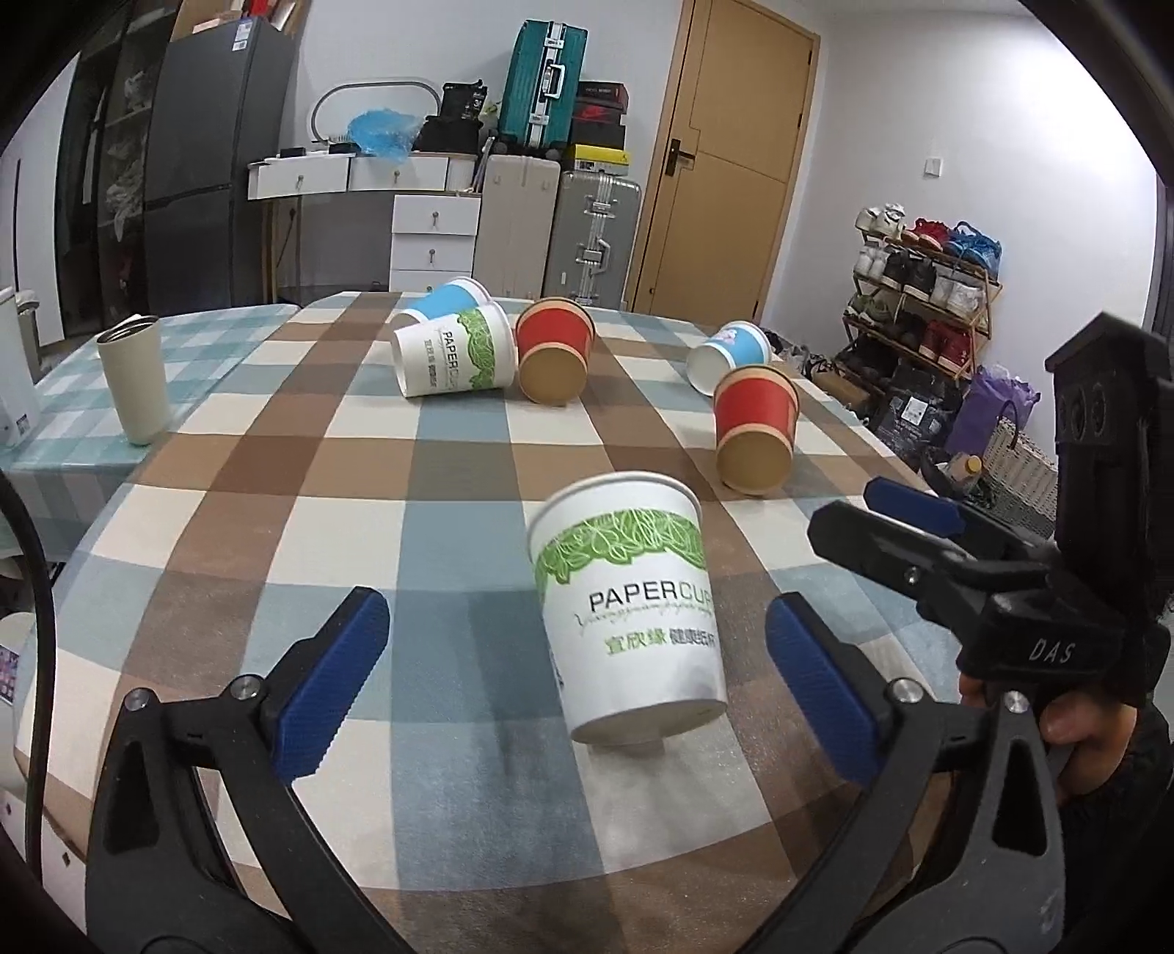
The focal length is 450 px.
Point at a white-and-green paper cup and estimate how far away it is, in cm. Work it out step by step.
Position in the image: (617, 555)
Opposite edges: (544, 620), (711, 595)
Apparent size = √((711 − 544)² + (620 − 595)²) = 169 px
Physical size ≈ 5.8 cm
Distance from the camera = focal length × physical size / apparent size = 450 × 5.8 / 169 = 15.4 cm
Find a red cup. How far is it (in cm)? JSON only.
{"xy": [756, 398], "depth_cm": 31.0}
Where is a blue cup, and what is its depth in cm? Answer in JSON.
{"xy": [739, 346], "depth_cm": 43.9}
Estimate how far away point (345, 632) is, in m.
0.09
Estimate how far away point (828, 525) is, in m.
0.14
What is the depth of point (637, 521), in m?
0.15
